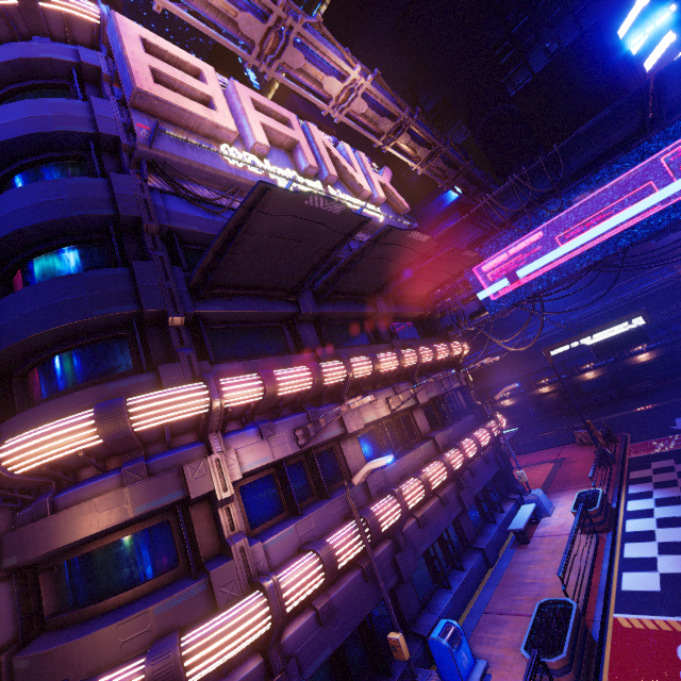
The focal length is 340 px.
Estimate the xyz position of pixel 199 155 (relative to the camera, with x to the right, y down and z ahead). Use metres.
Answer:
(-4.65, -6.10, 11.24)

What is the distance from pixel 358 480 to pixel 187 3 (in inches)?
732

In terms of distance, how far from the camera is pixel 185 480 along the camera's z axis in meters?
7.62

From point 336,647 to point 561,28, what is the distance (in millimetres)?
88101

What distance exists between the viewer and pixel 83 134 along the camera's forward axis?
396 inches

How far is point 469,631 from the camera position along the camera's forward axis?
10672 mm

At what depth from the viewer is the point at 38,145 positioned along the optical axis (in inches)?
386

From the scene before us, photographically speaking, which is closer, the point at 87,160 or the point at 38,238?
the point at 38,238

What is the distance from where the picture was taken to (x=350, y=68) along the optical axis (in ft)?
57.2

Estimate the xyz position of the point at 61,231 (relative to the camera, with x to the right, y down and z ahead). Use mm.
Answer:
(-7498, -2928, 9141)

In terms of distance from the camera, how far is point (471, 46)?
6144cm

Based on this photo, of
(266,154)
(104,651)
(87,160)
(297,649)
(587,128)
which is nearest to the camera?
(104,651)

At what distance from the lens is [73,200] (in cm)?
915

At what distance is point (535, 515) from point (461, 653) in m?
8.90

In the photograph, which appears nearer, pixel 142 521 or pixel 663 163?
pixel 142 521

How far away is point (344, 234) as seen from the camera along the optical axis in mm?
10703

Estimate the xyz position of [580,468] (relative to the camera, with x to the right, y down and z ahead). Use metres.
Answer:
(14.30, 7.64, 20.30)

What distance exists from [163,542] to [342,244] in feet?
30.9

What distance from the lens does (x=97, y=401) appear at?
25.2 ft

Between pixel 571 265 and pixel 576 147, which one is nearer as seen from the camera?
pixel 576 147

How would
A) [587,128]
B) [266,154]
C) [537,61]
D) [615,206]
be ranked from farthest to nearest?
[537,61]
[615,206]
[587,128]
[266,154]

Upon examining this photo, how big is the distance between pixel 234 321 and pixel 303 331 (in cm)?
283

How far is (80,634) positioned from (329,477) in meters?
6.73
